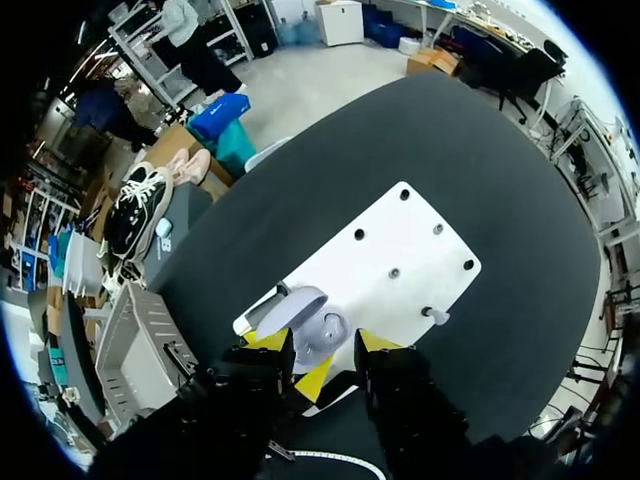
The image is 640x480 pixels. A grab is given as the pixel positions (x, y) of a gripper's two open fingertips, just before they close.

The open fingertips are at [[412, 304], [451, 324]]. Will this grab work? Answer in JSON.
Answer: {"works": true}

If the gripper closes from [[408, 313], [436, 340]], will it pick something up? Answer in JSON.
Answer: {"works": false, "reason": "slips"}

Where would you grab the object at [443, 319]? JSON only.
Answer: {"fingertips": [[423, 328], [438, 301]]}

